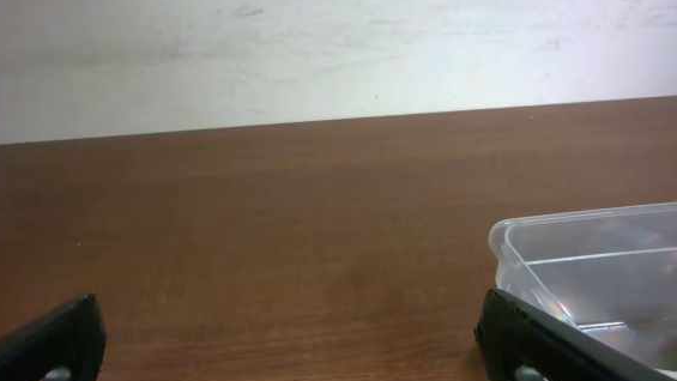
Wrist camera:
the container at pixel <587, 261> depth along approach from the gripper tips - 0.13m
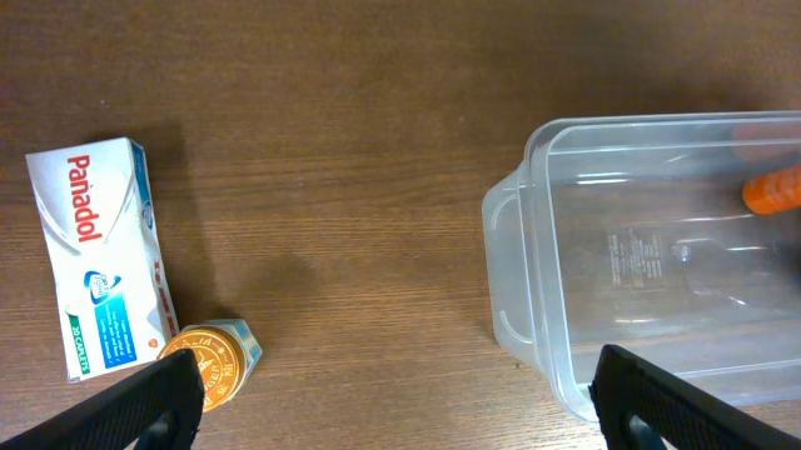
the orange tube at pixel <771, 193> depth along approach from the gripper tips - 0.19m
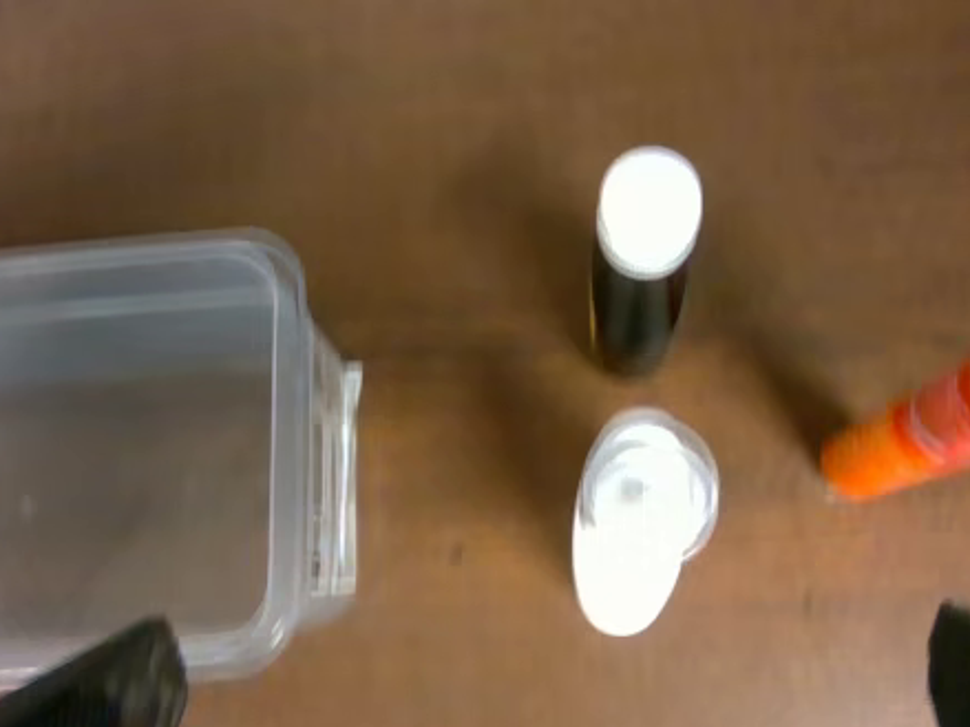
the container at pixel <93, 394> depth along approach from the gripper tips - 0.22m
